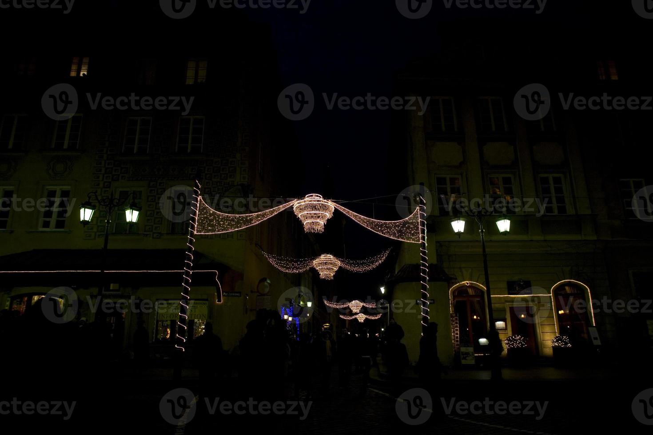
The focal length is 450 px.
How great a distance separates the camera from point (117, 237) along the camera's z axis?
20359 mm

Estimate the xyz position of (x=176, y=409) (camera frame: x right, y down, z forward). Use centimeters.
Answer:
(-335, 428, 1003)

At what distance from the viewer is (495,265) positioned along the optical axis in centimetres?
2017

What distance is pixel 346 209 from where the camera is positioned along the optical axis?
15.8 metres

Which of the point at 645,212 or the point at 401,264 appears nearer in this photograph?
the point at 645,212

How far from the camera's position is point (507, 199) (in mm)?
20797

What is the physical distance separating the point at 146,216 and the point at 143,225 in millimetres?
415

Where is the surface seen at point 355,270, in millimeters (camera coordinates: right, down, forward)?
(1619, 2999, 25375)

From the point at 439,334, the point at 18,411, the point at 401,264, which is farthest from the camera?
the point at 401,264

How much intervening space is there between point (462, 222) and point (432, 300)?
328cm

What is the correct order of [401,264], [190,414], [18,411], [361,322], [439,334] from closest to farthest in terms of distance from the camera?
[18,411] → [190,414] → [439,334] → [401,264] → [361,322]

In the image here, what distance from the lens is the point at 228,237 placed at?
20.2 meters

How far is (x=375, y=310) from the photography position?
202 ft

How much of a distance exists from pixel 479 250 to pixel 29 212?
2066 centimetres

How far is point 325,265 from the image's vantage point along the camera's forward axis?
1067 inches

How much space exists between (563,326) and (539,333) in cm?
118

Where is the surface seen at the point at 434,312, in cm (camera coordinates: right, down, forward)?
(463, 409, 1930)

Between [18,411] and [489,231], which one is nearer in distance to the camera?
[18,411]

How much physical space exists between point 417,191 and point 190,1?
15.2m

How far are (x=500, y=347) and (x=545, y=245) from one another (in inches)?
331

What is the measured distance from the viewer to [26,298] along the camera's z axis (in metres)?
19.7

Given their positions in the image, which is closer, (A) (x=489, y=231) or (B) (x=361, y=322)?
(A) (x=489, y=231)

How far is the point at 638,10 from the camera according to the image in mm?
22328
